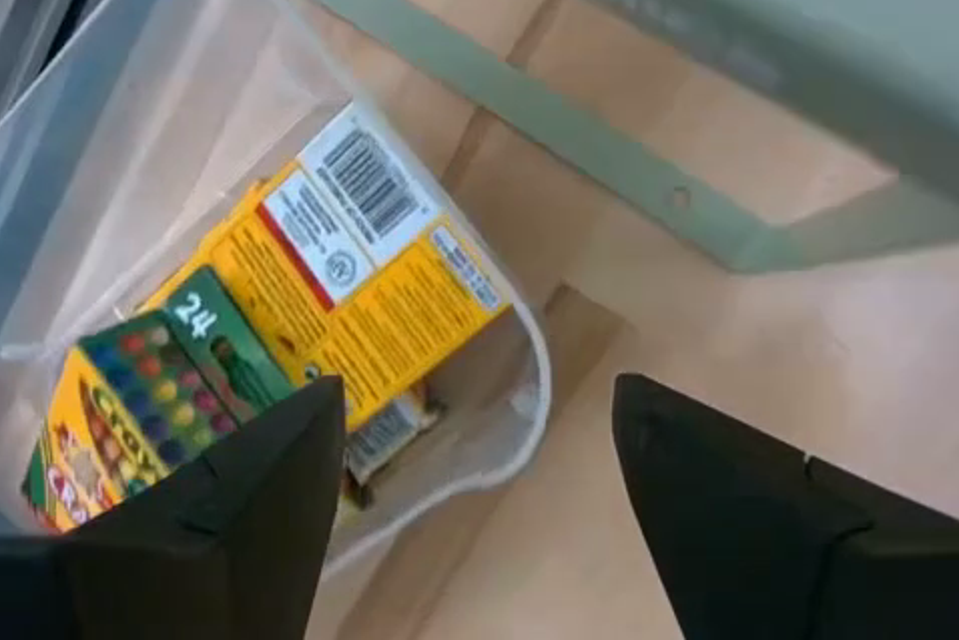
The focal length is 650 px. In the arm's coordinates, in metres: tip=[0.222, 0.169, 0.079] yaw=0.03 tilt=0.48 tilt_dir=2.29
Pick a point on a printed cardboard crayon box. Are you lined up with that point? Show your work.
Printed cardboard crayon box: at (358, 289)
Spot straight below the gripper: (555, 350)
Gap right in the image ≈ -0.049 m
Gap up in the image ≈ 0.018 m
Image right, in the arm's axes = (cos(yaw), sin(yaw)) = (cos(0.03), sin(0.03)) = (1.000, 0.030)
Image up, in the arm's axes = (-sin(yaw), cos(yaw)) = (-0.030, 1.000)
Move = gap right · image right + gap up · image up = -0.049 · (1.000, 0.030) + 0.018 · (-0.030, 1.000) = (-0.050, 0.017) m
New position = tip + move = (0.222, 0.169) + (-0.050, 0.017) = (0.172, 0.186) m
Distance to move = √((-0.050)² + 0.017²) = 0.053 m
Lined up (within 0.02 m)? 0.053 ≥ 0.02, so no
